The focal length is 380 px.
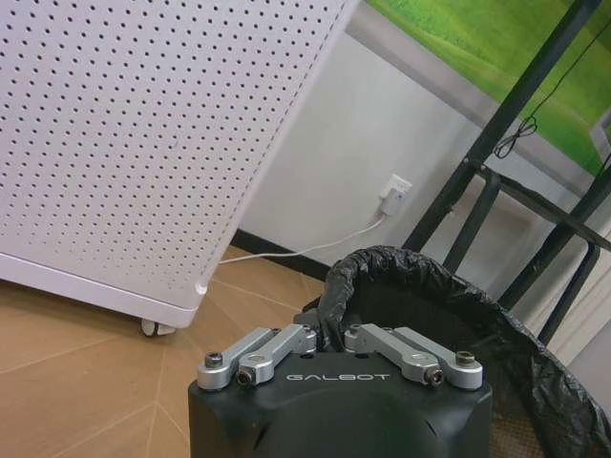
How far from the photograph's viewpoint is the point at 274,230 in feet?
3.892

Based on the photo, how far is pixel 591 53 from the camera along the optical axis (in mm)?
1143

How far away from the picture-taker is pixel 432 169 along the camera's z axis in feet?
3.960

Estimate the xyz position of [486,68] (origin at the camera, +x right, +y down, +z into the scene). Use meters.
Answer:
(0.525, -0.490, 1.096)

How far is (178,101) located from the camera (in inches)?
19.41

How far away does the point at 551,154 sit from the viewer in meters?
1.276

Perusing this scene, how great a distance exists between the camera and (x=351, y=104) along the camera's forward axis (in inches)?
41.85

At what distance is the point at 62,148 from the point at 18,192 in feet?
0.289

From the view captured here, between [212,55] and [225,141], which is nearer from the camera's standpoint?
[212,55]

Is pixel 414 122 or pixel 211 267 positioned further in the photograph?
pixel 414 122

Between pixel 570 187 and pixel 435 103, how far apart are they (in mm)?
660

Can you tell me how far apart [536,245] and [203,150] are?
138.8cm

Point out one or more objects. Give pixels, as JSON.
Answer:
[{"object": "bin", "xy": [439, 297]}]

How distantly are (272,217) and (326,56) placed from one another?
687 mm

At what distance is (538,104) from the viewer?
118.2 centimetres

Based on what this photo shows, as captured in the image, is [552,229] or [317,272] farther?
[552,229]

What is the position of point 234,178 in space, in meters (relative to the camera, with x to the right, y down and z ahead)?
(-0.108, -0.083, 0.555)

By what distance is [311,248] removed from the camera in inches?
48.94
